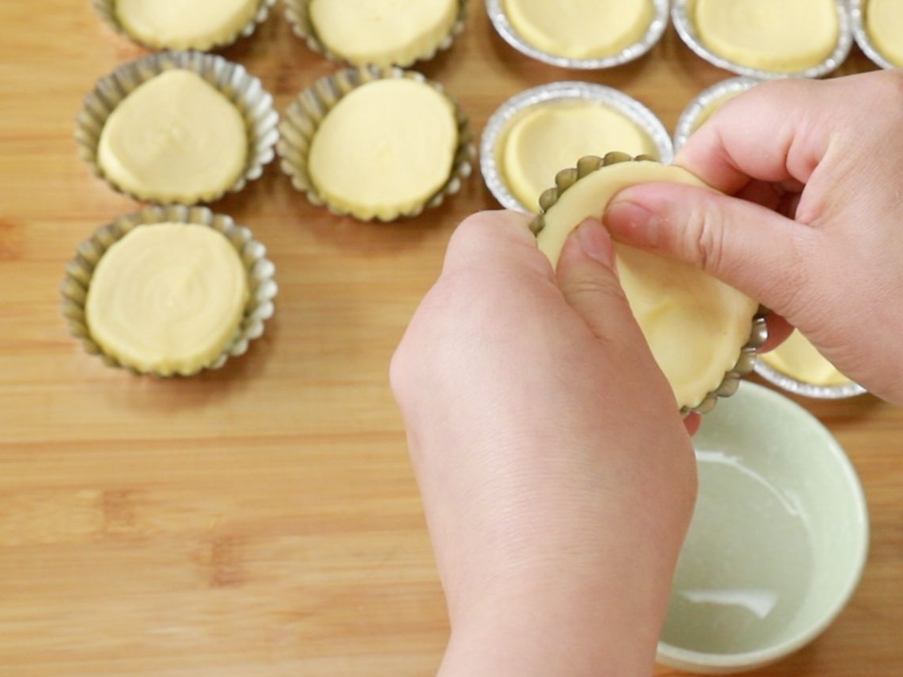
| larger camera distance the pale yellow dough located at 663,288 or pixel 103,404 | pixel 103,404 |
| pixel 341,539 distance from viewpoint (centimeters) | 41.2 |
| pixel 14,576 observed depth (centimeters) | 39.8 |
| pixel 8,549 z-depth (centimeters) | 40.1 |
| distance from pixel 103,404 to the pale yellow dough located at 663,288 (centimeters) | 18.1 |
